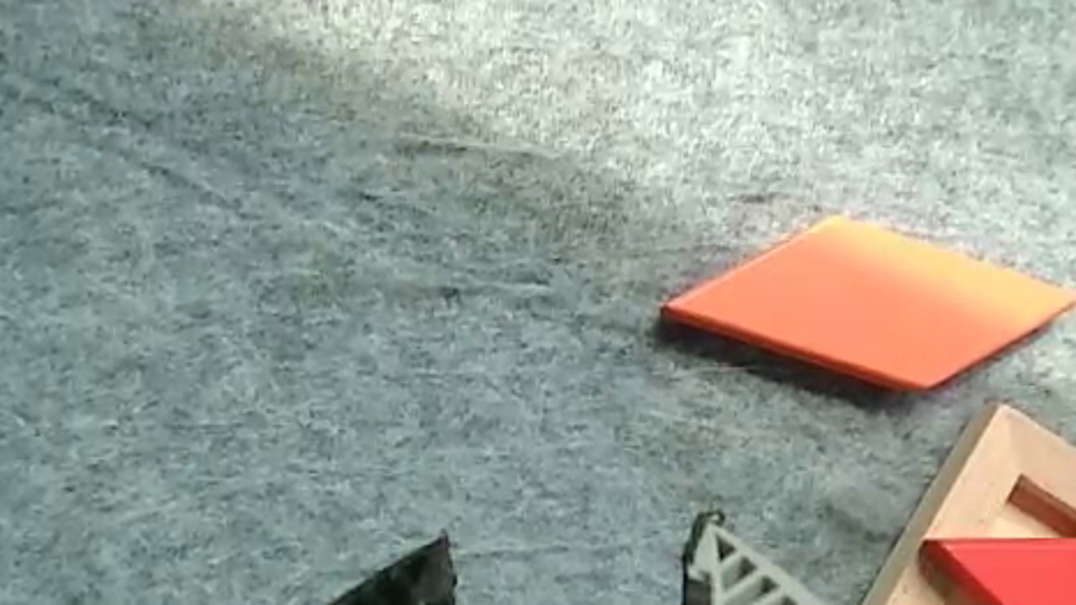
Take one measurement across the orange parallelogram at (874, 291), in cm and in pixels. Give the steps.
Physical span ≈ 2.6 cm
Edges: (849, 375), (893, 231)
Span in pixels = √((893 - 849)² + (375 - 231)²) = 151 px
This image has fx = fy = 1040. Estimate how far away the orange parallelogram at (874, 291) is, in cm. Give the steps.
Depth = focal length · physical span / span in pixels = 1040 · 2.6 / 151 = 17.9 cm
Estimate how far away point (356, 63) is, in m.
0.187
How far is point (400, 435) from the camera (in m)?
0.184
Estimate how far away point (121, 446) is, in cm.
18.0
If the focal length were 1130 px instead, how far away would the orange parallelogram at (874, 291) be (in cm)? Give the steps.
Depth = focal length · physical span / span in pixels = 1130 · 2.6 / 151 = 19.5 cm
